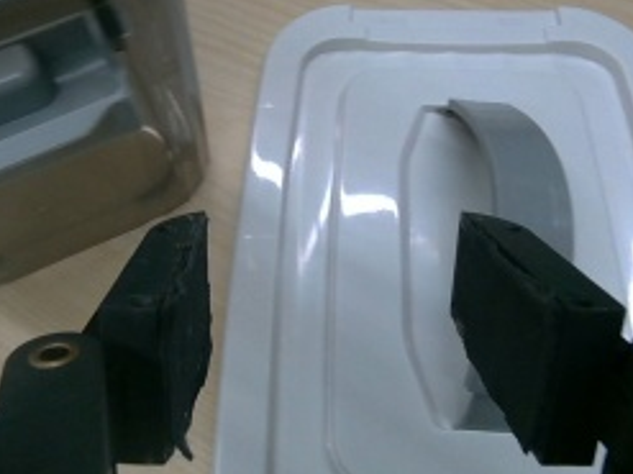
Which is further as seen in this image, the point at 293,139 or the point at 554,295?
the point at 293,139

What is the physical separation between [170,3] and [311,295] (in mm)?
111

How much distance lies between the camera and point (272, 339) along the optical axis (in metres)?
0.19

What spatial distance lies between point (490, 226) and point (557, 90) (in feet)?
0.57

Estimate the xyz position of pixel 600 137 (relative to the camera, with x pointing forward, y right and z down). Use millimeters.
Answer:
(232, 116, -41)

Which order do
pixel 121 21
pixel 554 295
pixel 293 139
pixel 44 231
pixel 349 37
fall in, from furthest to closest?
pixel 349 37, pixel 293 139, pixel 44 231, pixel 121 21, pixel 554 295

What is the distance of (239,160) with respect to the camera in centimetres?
23.3

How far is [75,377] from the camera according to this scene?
0.06 metres

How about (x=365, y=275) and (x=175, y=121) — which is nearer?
(x=175, y=121)

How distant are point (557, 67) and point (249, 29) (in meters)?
0.14

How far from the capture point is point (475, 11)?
268 millimetres

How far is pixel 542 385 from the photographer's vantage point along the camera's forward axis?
0.07m

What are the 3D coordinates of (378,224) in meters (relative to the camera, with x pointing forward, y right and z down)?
(0.213, 0.023, -0.005)

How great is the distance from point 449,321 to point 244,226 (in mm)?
81

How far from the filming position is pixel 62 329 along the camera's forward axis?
203 mm

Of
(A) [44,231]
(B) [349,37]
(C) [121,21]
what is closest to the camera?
(C) [121,21]

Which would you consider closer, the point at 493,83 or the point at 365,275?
the point at 365,275

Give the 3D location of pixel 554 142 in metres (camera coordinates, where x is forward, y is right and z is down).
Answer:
(0.231, 0.096, -0.039)

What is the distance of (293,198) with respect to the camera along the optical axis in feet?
0.71

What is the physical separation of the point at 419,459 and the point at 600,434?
0.11 metres

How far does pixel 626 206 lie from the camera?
8.63 inches

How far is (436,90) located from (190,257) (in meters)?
0.18

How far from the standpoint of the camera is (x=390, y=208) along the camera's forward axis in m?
0.22
